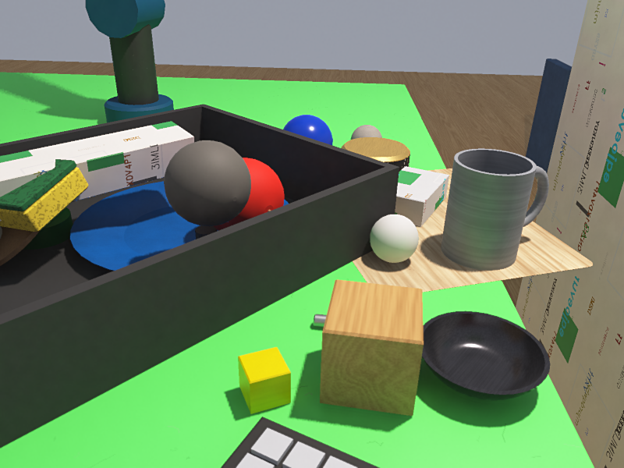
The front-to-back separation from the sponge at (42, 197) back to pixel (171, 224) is 4 inches.
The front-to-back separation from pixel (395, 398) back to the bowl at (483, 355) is 2 inches.
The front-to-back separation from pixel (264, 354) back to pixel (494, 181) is 4 inches.
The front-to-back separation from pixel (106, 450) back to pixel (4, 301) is 5 inches.
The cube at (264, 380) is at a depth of 12 inches.
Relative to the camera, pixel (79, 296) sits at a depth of 12 inches.
